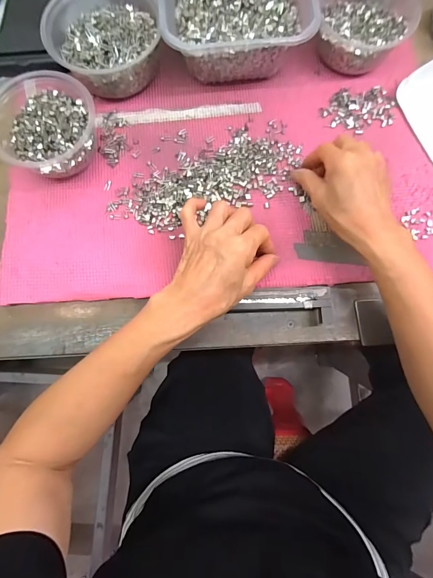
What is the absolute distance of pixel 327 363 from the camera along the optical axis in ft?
3.320

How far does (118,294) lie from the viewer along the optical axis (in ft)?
1.197

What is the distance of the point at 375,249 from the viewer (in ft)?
0.966

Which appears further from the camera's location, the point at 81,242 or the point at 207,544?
the point at 81,242

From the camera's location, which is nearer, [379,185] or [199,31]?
[379,185]

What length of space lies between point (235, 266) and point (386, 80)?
13.49 inches

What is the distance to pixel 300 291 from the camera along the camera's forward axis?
0.340 meters

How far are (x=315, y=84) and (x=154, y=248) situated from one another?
0.980ft

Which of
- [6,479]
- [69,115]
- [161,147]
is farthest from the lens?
[161,147]

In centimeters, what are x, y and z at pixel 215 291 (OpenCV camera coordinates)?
(-0.1, 0.2, 29.0)

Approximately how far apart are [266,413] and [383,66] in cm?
56.2

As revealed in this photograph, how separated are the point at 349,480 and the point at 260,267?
0.404 m

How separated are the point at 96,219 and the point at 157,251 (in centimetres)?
8.4

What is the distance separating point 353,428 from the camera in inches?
21.29

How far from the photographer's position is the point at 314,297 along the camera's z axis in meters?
0.337

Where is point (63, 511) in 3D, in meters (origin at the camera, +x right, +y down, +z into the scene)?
(-0.127, 0.184, 0.276)

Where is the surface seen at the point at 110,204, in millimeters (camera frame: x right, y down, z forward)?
(-126, -102, 376)

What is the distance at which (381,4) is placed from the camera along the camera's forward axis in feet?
1.266

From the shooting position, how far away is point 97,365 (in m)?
0.300

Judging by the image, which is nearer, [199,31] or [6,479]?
[6,479]

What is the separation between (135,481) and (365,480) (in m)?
0.350

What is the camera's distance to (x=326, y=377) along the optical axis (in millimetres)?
1015

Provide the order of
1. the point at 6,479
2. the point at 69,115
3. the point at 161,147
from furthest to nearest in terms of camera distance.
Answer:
the point at 161,147
the point at 69,115
the point at 6,479
